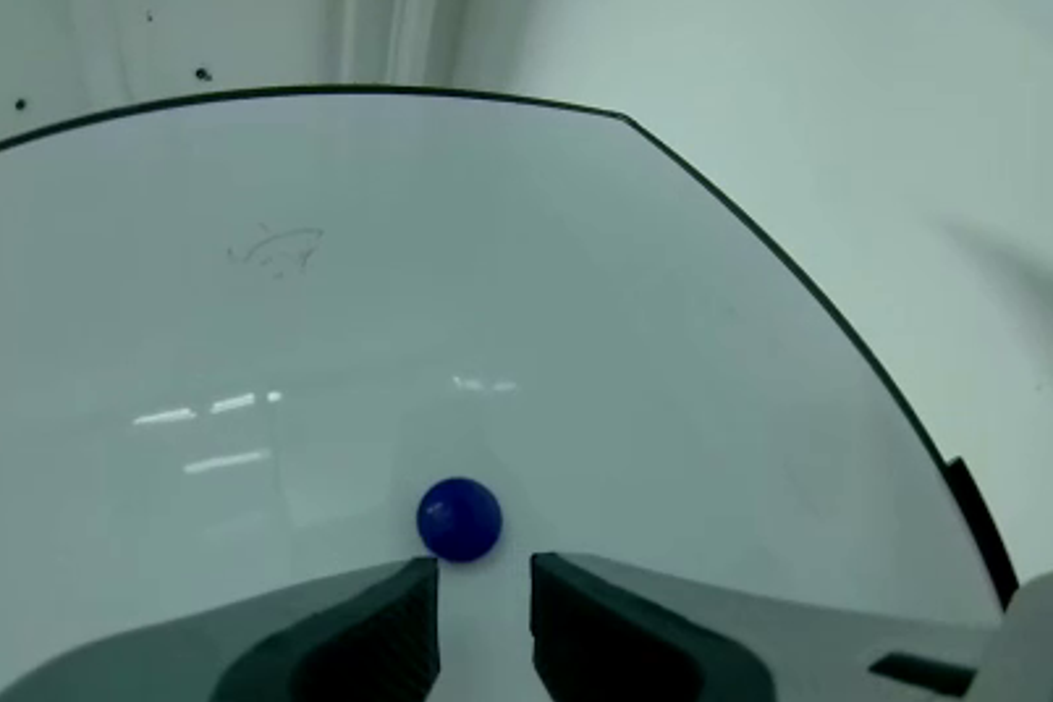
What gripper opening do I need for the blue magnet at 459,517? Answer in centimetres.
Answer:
2.8 centimetres.
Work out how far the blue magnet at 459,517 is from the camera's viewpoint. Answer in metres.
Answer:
0.126 metres.
